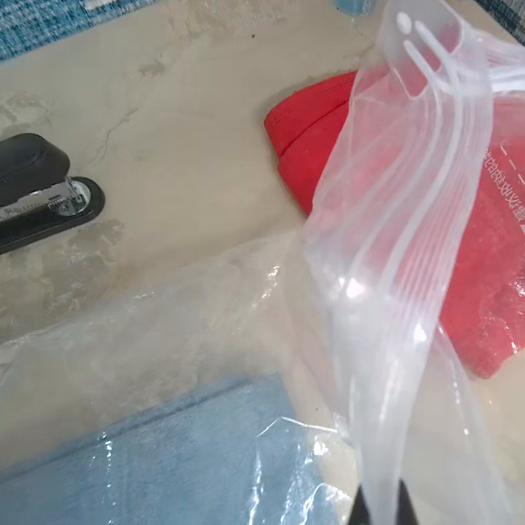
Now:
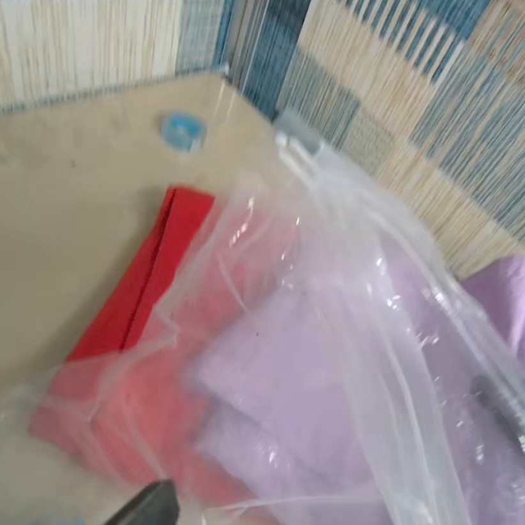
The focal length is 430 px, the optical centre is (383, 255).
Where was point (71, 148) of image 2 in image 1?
[251, 19]
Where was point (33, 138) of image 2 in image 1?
[218, 11]
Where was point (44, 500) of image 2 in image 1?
[251, 353]
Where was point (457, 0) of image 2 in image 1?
out of view
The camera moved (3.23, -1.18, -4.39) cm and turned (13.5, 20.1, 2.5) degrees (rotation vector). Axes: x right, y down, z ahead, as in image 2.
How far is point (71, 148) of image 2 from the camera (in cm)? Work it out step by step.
Match in image 1: (251, 19)
Lens distortion: small, but non-square pixels can throw off triangulation
Depth by eye ~ 44.5 cm
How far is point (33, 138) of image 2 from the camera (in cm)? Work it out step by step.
Match in image 1: (218, 11)
Lens distortion: small, but non-square pixels can throw off triangulation
Depth by eye ~ 43.1 cm
